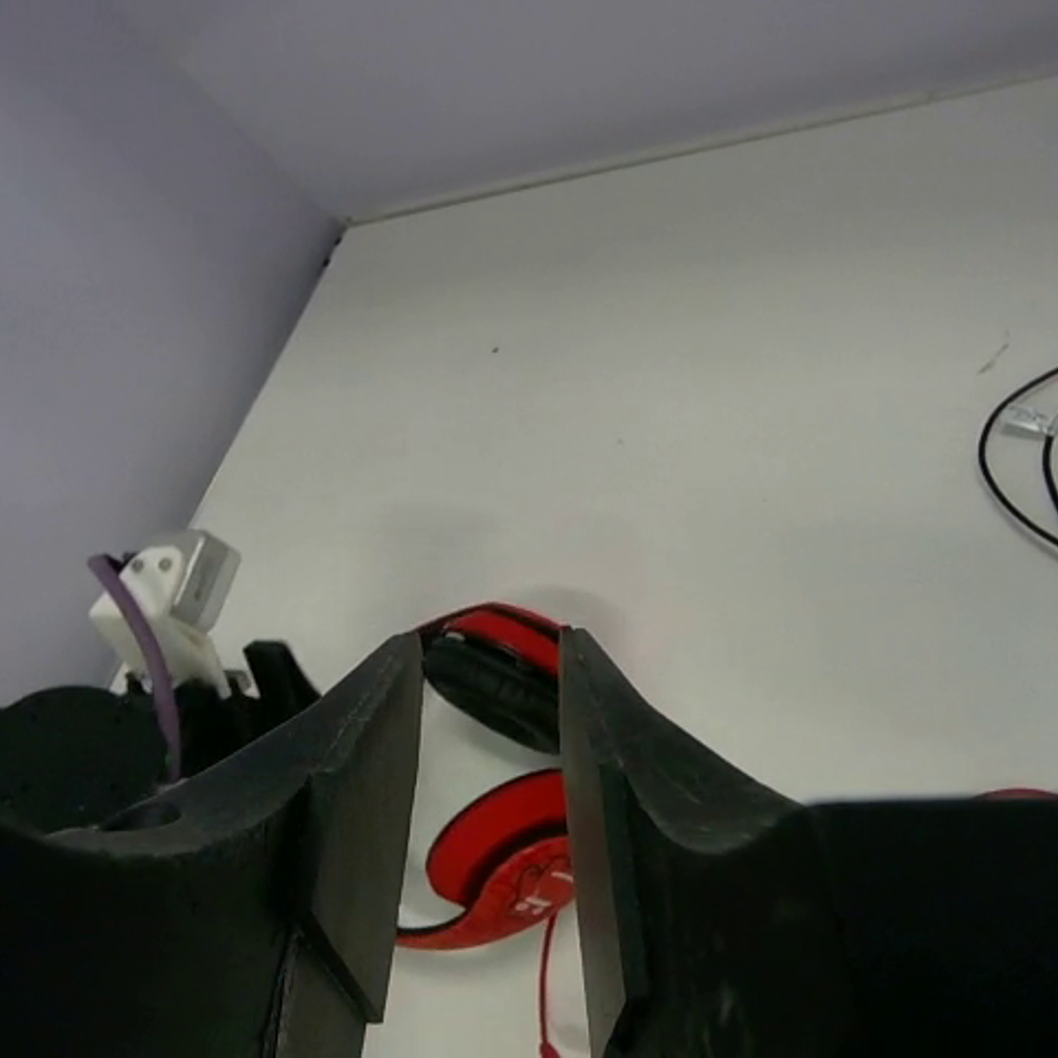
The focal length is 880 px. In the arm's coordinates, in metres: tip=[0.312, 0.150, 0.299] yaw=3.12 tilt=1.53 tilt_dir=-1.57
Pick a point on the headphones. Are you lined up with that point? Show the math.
Headphones: at (521, 849)
Spot straight below the gripper: (915, 942)
Offset right in the image ~ -0.154 m
Offset up in the image ~ 0.055 m
Image right, in the arm's axes = (cos(yaw), sin(yaw)) = (cos(3.12), sin(3.12)) = (-1.000, 0.022)
Image up, in the arm's axes = (-sin(yaw), cos(yaw)) = (-0.022, -1.000)
Move = offset right * image right + offset up * image up = -0.154 * (-1.000, 0.022) + 0.055 * (-0.022, -1.000) = (0.153, -0.058) m
New position = tip + move = (0.312, 0.150) + (0.153, -0.058) = (0.465, 0.092) m
Distance to move = sqrt(0.153**2 + (-0.058)**2) = 0.164 m
Lined up (within 0.02 m)? 0.164 >= 0.02, so no
